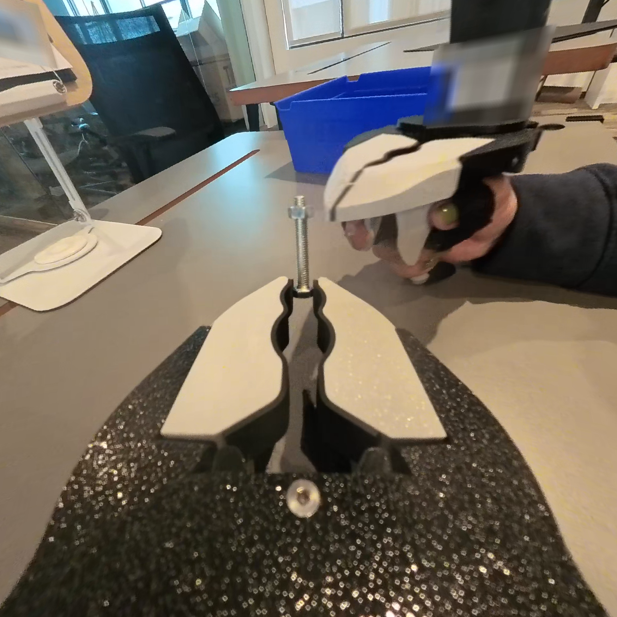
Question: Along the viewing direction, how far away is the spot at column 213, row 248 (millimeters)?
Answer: I'd say 336 mm.

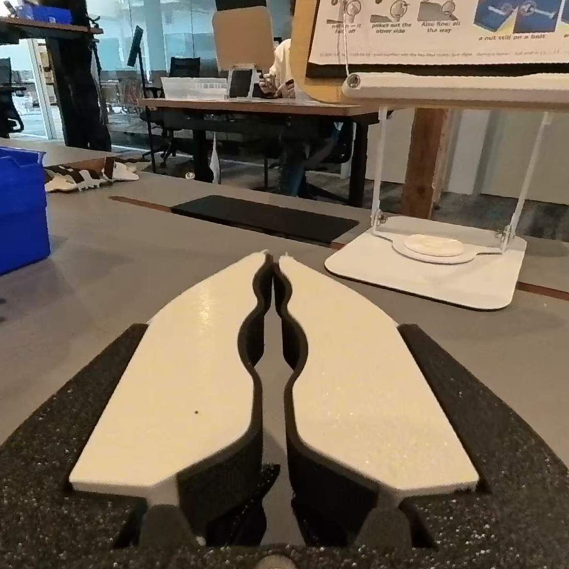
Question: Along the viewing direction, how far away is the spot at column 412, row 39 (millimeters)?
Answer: I'd say 387 mm.

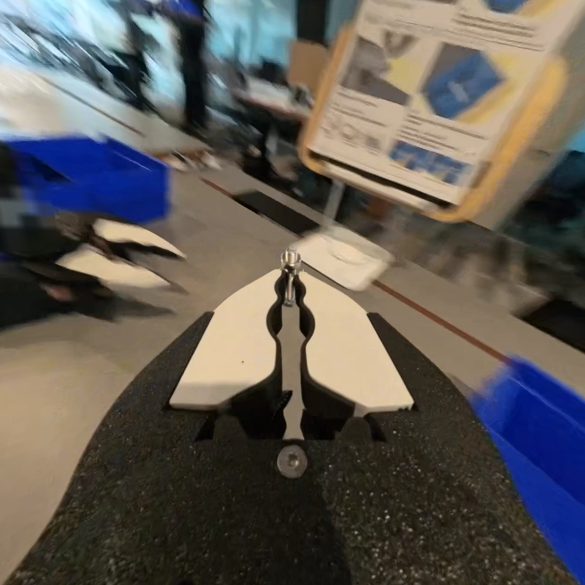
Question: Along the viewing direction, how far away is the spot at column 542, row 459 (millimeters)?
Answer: I'd say 285 mm.

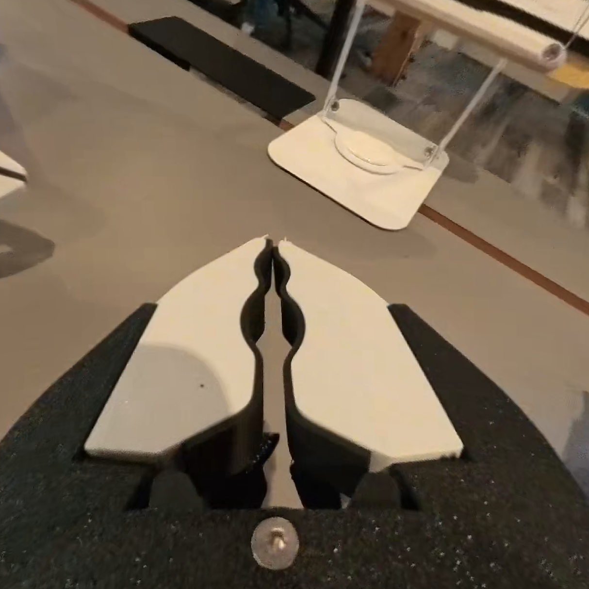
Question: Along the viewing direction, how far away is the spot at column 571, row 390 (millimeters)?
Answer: I'd say 334 mm.

